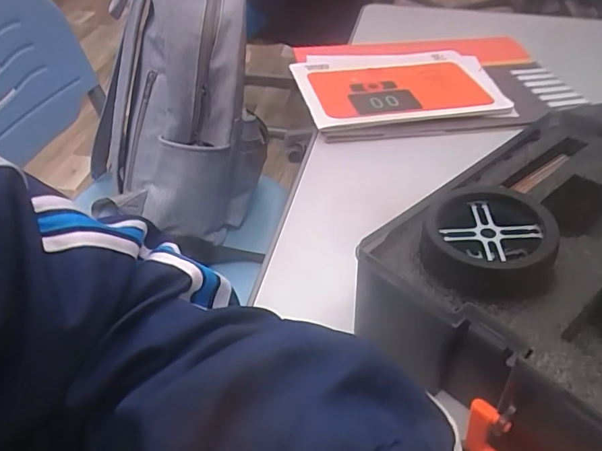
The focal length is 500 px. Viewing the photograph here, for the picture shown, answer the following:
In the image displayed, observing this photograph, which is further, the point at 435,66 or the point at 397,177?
the point at 435,66

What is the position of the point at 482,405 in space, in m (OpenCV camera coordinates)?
(0.083, 0.083, 0.230)

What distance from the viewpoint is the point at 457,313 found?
0.236m

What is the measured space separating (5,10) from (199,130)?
31.3cm

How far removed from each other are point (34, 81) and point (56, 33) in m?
0.078

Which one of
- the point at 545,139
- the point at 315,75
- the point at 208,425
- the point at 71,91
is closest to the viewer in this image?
the point at 208,425

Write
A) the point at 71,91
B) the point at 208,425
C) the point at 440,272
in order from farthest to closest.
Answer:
the point at 71,91, the point at 440,272, the point at 208,425

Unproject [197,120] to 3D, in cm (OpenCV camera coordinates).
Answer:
(-14.1, -14.2, 66.9)

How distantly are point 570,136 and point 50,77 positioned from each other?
2.334ft

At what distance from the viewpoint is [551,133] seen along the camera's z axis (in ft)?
1.216

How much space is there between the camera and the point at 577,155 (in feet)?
1.147

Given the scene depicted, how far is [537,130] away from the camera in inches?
14.77

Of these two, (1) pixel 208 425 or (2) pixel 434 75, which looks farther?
(2) pixel 434 75

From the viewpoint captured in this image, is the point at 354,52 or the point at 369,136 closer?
the point at 369,136

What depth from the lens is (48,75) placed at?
0.741 m

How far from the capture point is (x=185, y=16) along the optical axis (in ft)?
2.037

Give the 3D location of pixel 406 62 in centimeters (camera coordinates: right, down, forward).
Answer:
(12.7, -19.7, 60.1)

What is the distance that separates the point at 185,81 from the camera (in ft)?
2.034

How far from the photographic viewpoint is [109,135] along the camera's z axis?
0.772 m

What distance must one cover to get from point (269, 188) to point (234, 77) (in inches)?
9.67

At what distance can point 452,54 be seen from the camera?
602mm

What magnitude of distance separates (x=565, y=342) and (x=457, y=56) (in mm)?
464

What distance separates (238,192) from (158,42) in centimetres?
24.0
